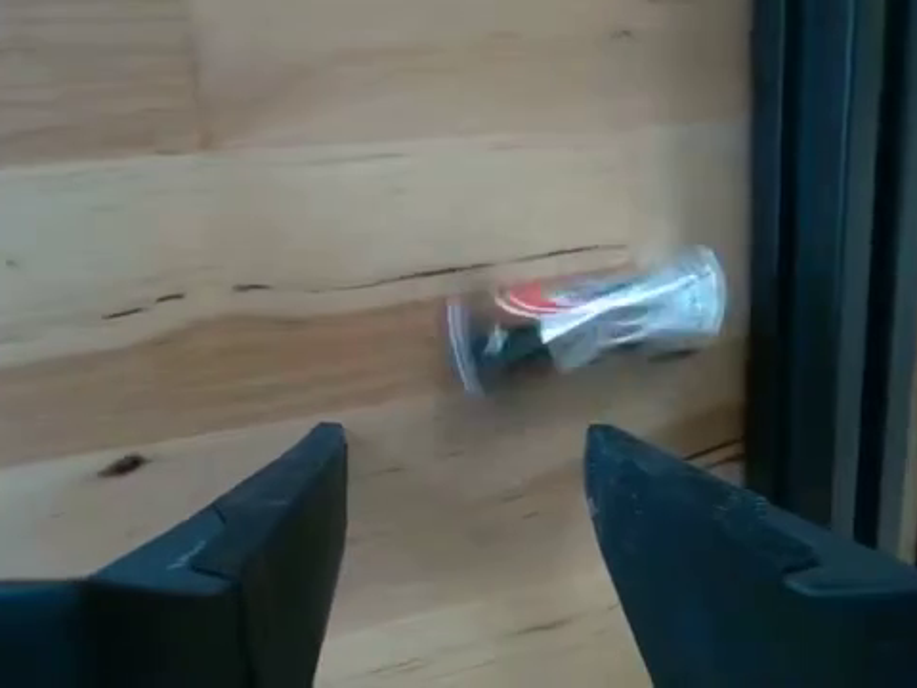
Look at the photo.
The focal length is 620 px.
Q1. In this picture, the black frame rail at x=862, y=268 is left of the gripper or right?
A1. right

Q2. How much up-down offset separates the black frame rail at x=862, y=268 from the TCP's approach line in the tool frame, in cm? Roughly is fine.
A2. up 3

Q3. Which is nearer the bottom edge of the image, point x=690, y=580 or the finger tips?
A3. point x=690, y=580

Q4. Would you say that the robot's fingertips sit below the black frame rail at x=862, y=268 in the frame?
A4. yes

